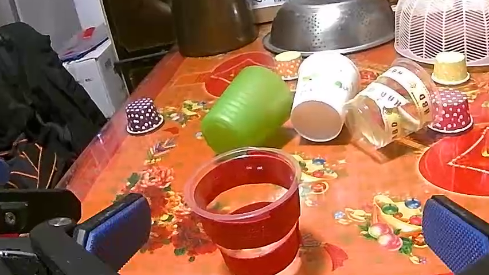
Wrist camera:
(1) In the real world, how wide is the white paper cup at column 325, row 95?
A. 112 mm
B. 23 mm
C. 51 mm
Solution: C. 51 mm
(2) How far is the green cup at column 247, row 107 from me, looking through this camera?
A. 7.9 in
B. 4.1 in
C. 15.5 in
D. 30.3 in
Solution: C. 15.5 in
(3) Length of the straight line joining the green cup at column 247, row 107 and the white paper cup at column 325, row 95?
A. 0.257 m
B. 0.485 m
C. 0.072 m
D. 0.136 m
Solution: C. 0.072 m
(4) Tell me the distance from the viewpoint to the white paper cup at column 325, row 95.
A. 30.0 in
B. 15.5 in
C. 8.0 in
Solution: B. 15.5 in
